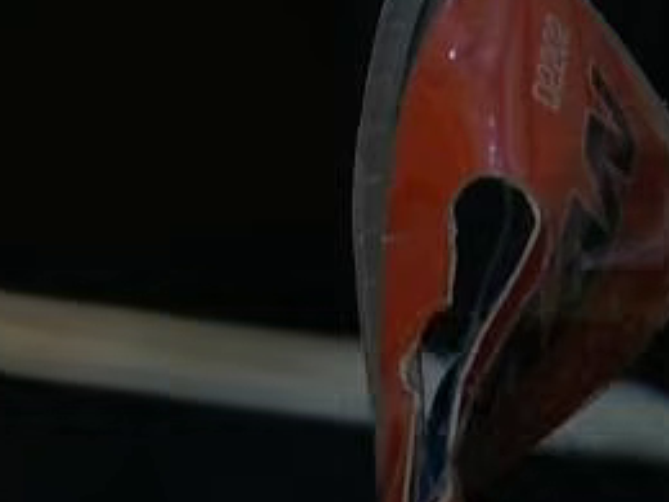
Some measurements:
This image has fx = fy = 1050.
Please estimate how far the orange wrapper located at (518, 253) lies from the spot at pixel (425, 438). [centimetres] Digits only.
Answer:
3.3
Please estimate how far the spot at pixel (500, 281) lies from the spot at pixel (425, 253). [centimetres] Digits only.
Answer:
1.4
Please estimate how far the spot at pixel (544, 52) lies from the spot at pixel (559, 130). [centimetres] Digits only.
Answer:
0.9
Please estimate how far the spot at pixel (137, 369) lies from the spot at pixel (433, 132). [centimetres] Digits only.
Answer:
71.1
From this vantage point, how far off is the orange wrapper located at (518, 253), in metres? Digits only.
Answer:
0.106
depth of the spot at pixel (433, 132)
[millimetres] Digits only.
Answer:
103
